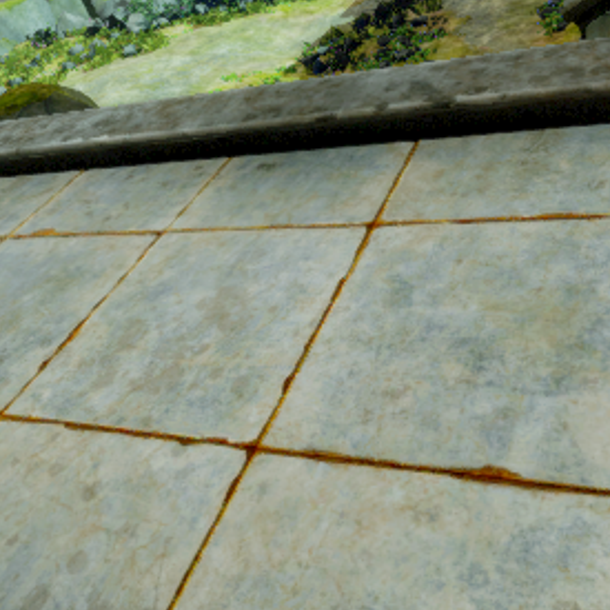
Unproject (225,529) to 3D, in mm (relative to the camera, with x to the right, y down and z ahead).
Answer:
(-237, 670, 2373)

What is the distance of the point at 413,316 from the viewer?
281 centimetres

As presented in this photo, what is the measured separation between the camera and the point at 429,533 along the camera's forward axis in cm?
211

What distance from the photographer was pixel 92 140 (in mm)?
4948

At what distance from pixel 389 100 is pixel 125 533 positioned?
2564 mm

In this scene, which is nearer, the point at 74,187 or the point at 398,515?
the point at 398,515

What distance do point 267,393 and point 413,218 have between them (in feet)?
3.72

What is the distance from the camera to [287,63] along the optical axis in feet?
78.7

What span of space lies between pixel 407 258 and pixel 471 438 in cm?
103

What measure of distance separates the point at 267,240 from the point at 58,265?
4.33 feet

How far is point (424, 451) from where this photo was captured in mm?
2320

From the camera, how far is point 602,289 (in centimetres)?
257

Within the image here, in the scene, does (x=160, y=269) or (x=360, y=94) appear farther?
(x=360, y=94)

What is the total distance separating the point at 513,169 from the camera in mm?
3360

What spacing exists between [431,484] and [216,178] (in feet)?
8.82

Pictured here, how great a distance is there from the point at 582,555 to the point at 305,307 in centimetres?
152

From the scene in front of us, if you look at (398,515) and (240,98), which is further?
(240,98)

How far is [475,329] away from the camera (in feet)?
8.66

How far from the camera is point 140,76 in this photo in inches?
964

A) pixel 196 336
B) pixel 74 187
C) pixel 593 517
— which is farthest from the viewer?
pixel 74 187

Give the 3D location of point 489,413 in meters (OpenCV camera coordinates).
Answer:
(0.60, 0.33, 2.34)

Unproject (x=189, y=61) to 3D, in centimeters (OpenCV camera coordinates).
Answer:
(-419, -901, 2521)

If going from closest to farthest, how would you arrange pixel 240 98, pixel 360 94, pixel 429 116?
pixel 429 116 < pixel 360 94 < pixel 240 98
